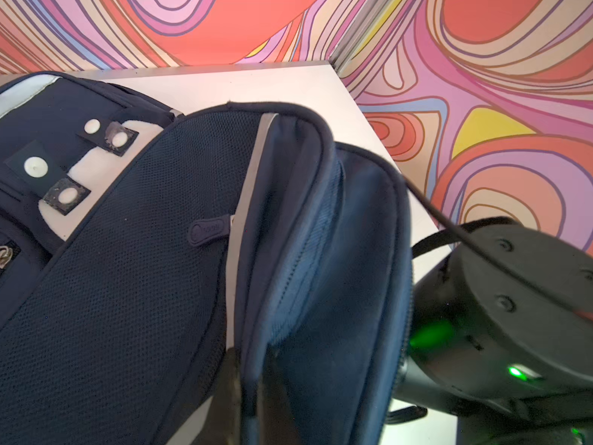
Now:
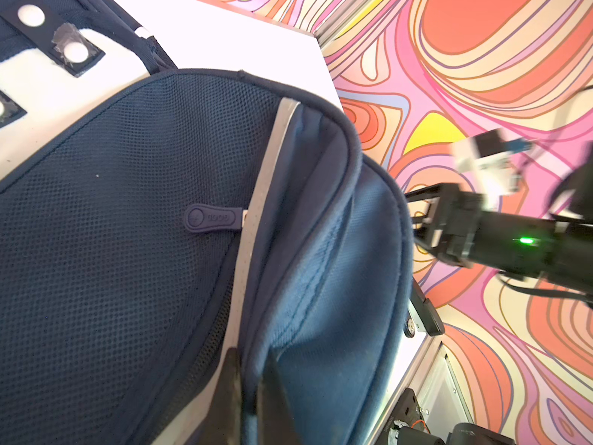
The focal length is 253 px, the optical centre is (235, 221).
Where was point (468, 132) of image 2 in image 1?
[527, 120]
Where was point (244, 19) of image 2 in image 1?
[253, 72]
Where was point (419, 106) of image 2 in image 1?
[460, 104]
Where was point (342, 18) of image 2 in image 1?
[354, 38]
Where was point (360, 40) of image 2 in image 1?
[378, 53]
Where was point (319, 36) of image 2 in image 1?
[334, 60]
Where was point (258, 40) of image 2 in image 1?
[267, 87]
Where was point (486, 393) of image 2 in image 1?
out of view
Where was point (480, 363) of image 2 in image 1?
out of view
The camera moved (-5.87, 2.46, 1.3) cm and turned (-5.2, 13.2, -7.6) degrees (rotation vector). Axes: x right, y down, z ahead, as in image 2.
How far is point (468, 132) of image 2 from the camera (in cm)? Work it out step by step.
Same point in image 1: (527, 120)
Lens distortion: small
With the camera's turn undone = (527, 120) rotated by (5.2, -13.2, 7.6) degrees = (433, 146)
Shift in x = 433 − 468 = -35 px
Pixels from centre = 433 − 235 = 198 px
Depth = (focal length × move right − pixels from centre × move ahead) / shift = (253 × (-5.87) − 198 × 1.3) / (-35) = (-1485.11 − 257.4) / (-35) = -1742.51 / (-35) = 49.8 cm
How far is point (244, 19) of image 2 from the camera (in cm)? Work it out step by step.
Same point in image 1: (253, 72)
Lens distortion: small, but non-square pixels can throw off triangulation
Estimated depth ≈ 47.9 cm
